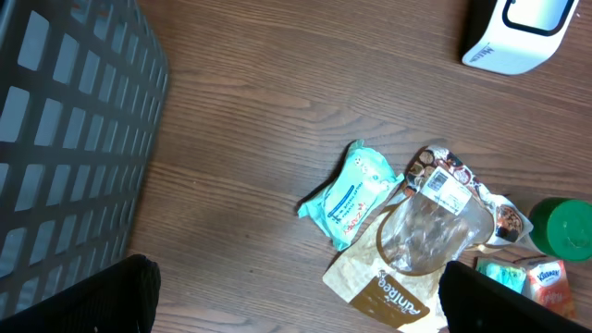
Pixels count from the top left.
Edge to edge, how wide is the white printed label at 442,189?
approximately 4.8 centimetres
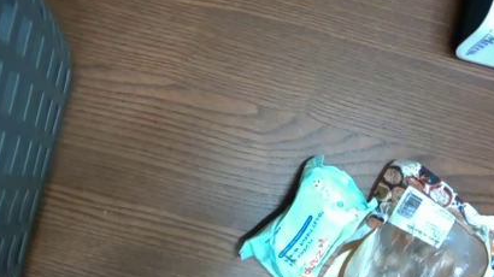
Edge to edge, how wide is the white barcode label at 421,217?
approximately 5.0 centimetres
